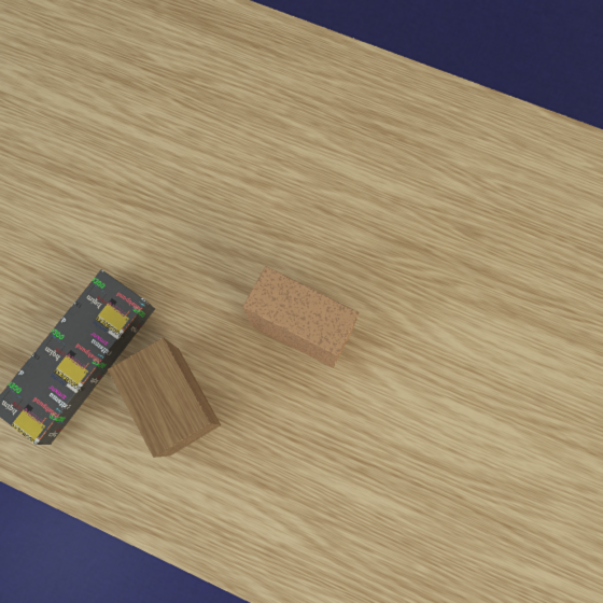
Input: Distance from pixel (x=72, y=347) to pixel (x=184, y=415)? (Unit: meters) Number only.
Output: 0.15
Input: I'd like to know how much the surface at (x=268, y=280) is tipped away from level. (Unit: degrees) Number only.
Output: 0
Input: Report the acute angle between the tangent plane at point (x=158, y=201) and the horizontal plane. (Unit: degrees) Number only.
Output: 0
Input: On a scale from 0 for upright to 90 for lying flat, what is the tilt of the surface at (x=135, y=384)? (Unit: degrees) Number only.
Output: 90
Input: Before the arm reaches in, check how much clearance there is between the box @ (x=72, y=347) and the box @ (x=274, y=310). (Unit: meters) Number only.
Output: 0.11
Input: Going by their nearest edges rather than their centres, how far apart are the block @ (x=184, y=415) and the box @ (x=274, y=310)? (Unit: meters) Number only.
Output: 0.08
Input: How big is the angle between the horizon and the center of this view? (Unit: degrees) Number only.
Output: 76
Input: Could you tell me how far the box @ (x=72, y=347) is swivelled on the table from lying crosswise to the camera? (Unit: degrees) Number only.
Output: 55
